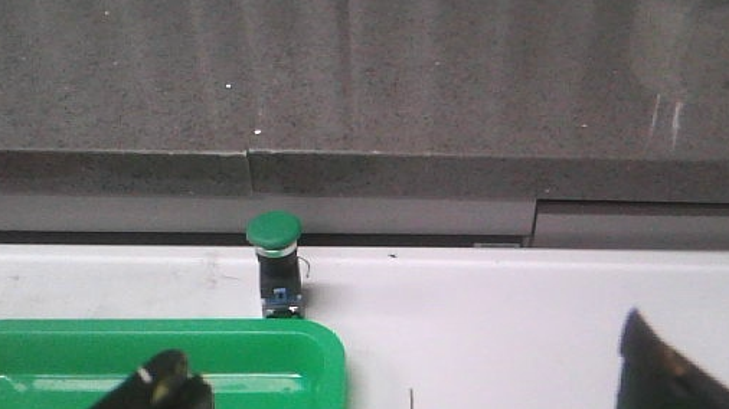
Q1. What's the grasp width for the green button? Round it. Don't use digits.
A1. four centimetres

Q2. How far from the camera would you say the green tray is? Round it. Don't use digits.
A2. forty-seven centimetres

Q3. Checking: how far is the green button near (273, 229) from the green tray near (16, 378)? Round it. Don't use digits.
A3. nineteen centimetres

